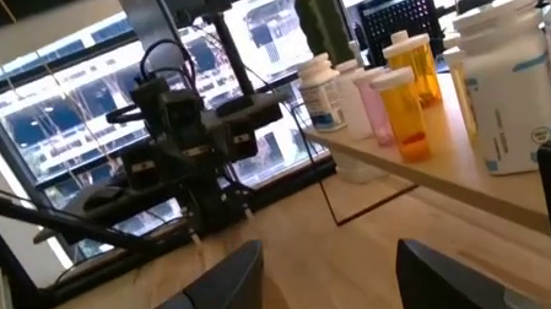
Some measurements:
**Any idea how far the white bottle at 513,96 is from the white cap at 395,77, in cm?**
8.4 cm

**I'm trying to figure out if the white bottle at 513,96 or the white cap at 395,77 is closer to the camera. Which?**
the white bottle

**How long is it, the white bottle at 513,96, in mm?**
82 mm

